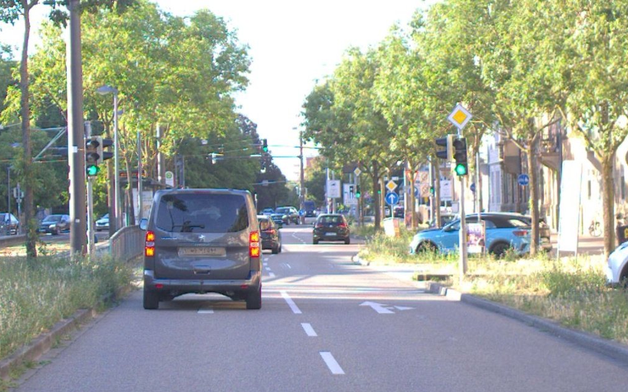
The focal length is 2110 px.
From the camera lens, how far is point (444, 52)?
205 feet

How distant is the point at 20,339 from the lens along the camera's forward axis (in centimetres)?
1981

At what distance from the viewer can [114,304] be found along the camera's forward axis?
3041 centimetres

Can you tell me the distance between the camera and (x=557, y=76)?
46.9 meters

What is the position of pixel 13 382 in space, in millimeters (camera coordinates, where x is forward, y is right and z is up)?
(17872, -2556, -1574)

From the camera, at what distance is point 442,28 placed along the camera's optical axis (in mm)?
71999

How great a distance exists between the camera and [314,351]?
2271cm

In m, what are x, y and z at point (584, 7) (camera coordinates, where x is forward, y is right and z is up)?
(47.17, 5.99, 4.15)

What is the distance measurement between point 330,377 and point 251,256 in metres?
12.5

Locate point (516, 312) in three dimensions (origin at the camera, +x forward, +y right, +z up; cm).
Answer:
(3148, 300, -171)

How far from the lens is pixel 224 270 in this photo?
104 feet

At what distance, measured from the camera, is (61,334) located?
2355cm

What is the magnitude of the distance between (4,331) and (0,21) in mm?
18040

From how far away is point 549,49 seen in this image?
50648mm

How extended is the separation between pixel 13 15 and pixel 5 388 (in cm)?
2002
